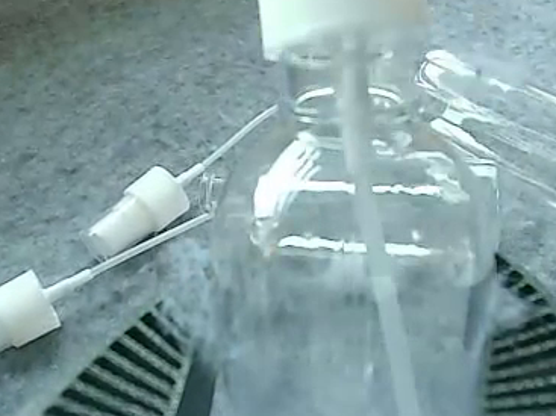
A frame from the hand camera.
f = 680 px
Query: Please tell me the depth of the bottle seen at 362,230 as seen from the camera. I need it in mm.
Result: 90
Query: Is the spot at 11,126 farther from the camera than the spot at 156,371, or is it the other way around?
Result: spot at 11,126
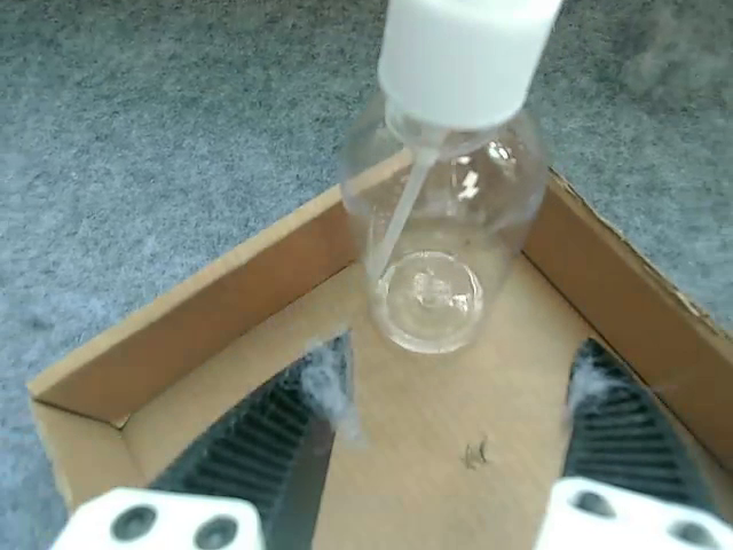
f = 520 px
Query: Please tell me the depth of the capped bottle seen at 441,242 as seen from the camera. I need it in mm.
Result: 108
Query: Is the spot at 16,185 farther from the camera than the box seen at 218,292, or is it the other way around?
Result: spot at 16,185
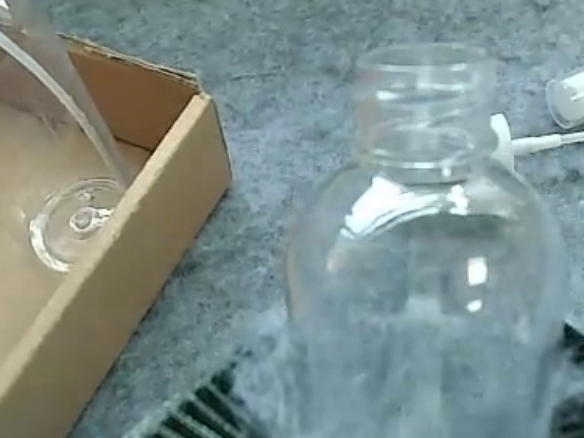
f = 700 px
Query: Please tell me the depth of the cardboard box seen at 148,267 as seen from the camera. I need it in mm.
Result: 203
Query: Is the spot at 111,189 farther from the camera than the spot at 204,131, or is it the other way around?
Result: spot at 111,189
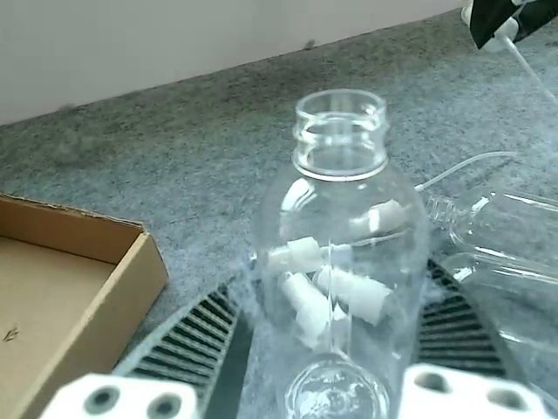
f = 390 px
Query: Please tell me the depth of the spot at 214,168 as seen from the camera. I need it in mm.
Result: 308
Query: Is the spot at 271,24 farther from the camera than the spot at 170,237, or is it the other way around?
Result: spot at 271,24
